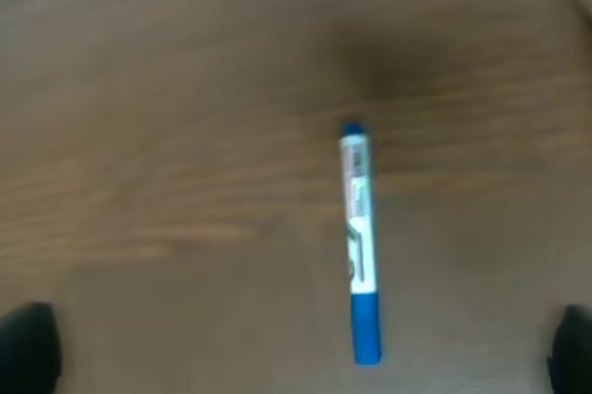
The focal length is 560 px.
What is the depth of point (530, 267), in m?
0.307
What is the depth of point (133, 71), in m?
0.419
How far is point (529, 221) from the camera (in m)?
0.314
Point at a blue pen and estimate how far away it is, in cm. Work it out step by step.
Position in the image: (358, 248)
Endpoints: (354, 122), (367, 365)
Apparent size = sqrt((367 - 354)^2 + (365 - 122)^2) = 243 px
Physical size: about 14.0 cm
Depth = focal length * physical size / apparent size = 560 * 14.0 / 243 = 32.3 cm
